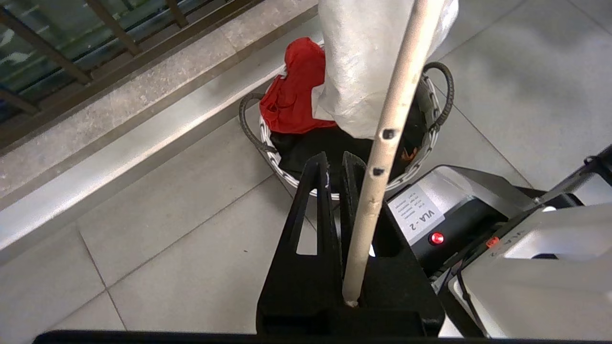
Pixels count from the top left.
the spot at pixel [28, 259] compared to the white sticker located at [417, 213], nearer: The white sticker located at [417, 213]
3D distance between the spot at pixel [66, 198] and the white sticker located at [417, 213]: 945 millimeters
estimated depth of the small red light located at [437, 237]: 665 millimeters
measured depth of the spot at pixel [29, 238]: 907 millimeters
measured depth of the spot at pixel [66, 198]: 879 millimeters
